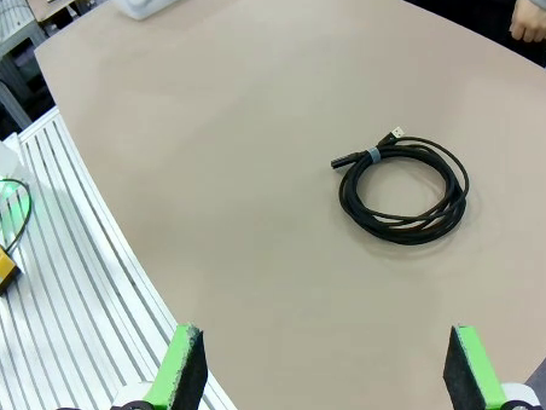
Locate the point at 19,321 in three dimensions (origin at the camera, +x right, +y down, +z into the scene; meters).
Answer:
(-0.458, 0.201, 0.674)

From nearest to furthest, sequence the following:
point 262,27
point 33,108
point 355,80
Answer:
1. point 355,80
2. point 262,27
3. point 33,108

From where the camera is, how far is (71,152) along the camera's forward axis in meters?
0.911

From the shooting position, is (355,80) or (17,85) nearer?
(355,80)

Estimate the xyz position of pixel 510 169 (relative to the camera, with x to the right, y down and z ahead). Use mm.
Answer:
(271, -42, 449)

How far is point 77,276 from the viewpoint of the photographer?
70.0 cm

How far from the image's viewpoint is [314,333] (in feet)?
1.306

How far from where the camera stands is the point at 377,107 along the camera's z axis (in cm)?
55.3

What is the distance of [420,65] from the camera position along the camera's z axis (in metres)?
0.583

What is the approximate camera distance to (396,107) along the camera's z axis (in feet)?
1.790

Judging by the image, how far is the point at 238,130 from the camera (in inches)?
23.08

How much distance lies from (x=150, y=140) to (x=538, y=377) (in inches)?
46.51

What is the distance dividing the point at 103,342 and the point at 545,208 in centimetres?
62.8

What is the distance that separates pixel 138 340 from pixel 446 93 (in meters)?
0.558

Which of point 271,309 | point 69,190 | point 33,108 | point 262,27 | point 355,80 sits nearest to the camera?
point 271,309

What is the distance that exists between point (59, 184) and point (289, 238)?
2.036 feet

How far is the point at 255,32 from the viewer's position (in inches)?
28.69

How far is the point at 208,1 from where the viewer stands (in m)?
0.853

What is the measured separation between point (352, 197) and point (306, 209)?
56 mm

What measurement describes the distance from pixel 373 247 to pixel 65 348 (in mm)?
511

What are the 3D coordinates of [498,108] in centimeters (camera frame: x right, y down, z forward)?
(29.0, -12.9, 50.6)

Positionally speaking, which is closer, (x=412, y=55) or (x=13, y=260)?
(x=412, y=55)

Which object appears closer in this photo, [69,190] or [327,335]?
[327,335]
